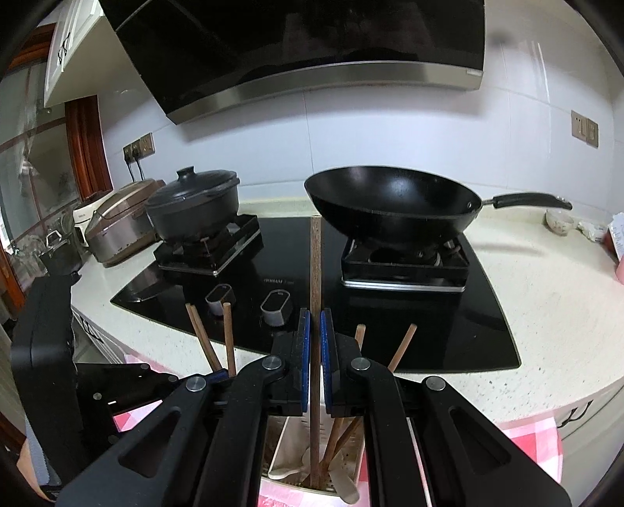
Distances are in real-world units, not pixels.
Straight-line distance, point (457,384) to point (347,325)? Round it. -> 7 in.
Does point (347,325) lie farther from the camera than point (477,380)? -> Yes.
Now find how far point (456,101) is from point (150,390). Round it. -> 31 in.
